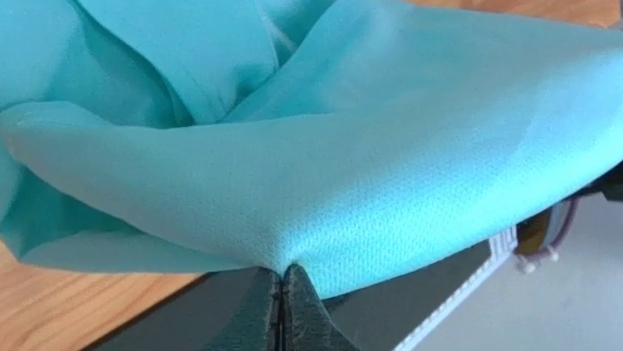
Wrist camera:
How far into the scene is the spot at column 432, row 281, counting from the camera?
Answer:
Its depth is about 492 mm.
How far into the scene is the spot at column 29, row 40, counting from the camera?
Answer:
Its depth is about 262 mm.
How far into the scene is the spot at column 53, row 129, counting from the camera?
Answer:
Its depth is about 231 mm.
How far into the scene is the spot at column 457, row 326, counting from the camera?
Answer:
Its depth is about 524 mm.
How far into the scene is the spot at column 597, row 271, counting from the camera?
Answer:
Its depth is about 722 mm.
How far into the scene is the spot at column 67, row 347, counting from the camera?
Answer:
Its depth is about 292 mm.
